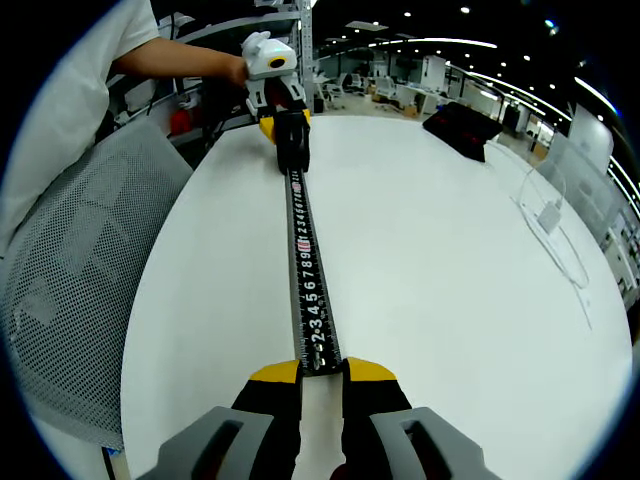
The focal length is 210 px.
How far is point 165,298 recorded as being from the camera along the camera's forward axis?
0.146 meters

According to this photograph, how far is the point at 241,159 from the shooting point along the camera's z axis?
33.3 centimetres

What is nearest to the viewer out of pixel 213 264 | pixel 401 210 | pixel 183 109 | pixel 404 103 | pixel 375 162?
pixel 213 264

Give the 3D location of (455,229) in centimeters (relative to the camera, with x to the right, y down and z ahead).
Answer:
(14.3, -2.6, 19.6)

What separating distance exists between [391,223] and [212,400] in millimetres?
214

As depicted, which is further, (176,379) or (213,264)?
(213,264)

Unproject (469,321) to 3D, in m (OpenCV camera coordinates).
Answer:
(0.115, 0.053, 0.132)

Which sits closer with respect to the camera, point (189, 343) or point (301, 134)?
point (189, 343)

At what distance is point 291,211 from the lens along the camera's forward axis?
213mm

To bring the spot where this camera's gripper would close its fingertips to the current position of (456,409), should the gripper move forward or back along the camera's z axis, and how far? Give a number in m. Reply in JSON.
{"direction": "back", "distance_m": 0.034}

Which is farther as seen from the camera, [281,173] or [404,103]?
[404,103]

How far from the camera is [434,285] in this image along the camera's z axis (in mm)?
155

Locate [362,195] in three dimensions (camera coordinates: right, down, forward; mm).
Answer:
(45, -68, 235)

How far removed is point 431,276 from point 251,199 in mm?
211

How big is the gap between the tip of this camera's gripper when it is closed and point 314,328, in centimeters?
1.8

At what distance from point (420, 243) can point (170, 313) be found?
23.1cm

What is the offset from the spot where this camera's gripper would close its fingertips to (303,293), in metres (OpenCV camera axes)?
(-0.019, -0.033, 0.025)

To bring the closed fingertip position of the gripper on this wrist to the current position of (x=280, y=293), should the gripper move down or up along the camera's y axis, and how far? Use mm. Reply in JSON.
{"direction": "up", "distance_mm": 32}

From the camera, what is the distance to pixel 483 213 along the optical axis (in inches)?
8.54

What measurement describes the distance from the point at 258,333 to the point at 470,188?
0.335m

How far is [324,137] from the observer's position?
388 millimetres

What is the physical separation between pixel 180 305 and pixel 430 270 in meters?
0.213

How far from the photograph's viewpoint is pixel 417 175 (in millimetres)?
271

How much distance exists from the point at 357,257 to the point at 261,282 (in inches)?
3.16

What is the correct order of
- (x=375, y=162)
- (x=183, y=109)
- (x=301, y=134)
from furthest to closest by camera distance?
1. (x=183, y=109)
2. (x=375, y=162)
3. (x=301, y=134)

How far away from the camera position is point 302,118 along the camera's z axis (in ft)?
0.841

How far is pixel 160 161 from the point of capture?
0.257 metres
